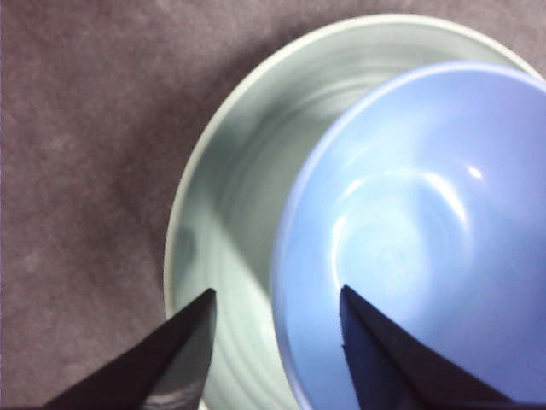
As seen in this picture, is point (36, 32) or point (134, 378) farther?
point (36, 32)

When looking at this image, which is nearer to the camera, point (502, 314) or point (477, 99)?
point (477, 99)

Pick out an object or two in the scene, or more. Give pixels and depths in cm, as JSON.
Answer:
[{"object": "bowl", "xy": [426, 240], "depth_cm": 17.5}]

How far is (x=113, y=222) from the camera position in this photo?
0.495ft

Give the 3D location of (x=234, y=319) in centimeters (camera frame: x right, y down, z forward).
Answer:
(-1.8, 4.5, 15.2)

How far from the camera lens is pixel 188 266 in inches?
5.43

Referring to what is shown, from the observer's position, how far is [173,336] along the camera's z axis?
0.297ft

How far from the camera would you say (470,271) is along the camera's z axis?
174 millimetres

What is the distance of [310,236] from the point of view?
153 millimetres

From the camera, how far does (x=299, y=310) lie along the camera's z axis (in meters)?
0.140

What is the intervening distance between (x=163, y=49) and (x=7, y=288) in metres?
0.108

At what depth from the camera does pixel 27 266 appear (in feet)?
0.470

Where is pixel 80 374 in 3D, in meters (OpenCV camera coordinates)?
(-0.075, 0.064, 0.147)

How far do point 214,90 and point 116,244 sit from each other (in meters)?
0.074

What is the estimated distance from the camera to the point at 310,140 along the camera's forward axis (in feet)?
0.558

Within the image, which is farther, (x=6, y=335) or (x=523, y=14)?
(x=523, y=14)

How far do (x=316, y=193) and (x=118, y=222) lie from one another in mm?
78

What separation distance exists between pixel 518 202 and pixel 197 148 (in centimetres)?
13.2
